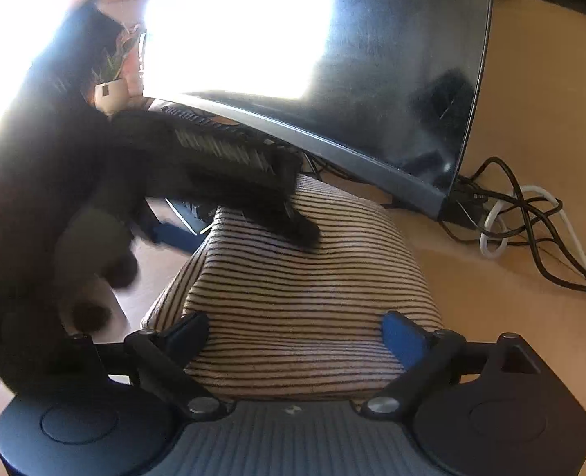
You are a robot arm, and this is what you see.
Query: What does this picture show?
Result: A black gripper is at a bundle of striped fabric on a tan desk, with a monitor and some cables behind it.
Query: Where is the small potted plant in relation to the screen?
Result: The plant is next to the screen, at its left end.
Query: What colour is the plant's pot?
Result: White
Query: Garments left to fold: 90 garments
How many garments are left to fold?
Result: 90 garments
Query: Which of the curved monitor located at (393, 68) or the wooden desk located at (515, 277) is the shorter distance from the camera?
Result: curved monitor
